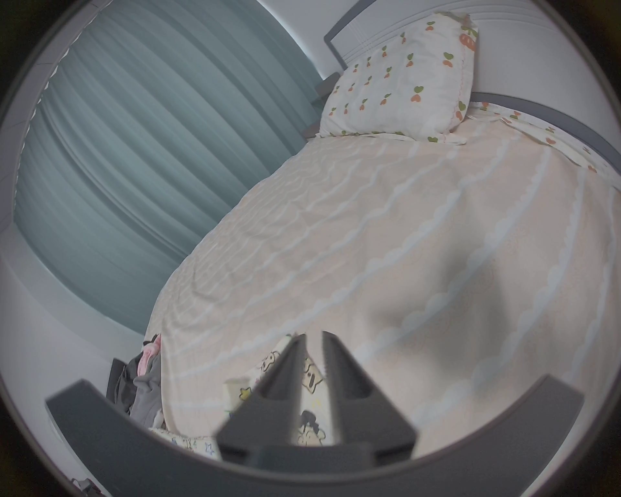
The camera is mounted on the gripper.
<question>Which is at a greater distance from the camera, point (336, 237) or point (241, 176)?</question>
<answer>point (241, 176)</answer>
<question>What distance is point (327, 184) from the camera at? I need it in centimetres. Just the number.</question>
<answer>38.8</answer>
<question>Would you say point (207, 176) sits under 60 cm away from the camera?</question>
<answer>no</answer>
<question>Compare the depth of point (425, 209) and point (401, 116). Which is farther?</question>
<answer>point (401, 116)</answer>
